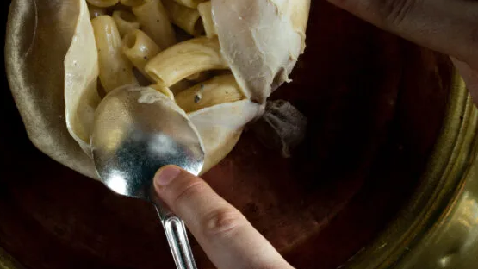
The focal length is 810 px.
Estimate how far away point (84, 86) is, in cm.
41.9
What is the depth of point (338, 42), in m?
0.50
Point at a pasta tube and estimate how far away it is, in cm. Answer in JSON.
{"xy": [185, 60], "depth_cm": 42.2}
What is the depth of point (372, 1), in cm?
32.8
